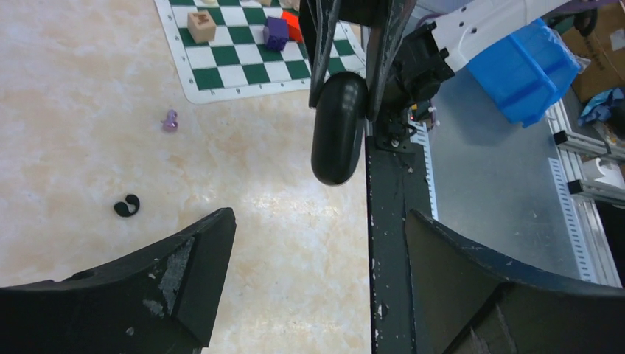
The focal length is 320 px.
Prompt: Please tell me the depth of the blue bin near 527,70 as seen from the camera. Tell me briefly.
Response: Close to 62.0 cm.

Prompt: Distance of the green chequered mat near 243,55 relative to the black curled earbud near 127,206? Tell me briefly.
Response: 28.2 cm or so.

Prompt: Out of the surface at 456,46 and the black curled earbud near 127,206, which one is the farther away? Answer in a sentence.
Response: The surface at 456,46 is more distant.

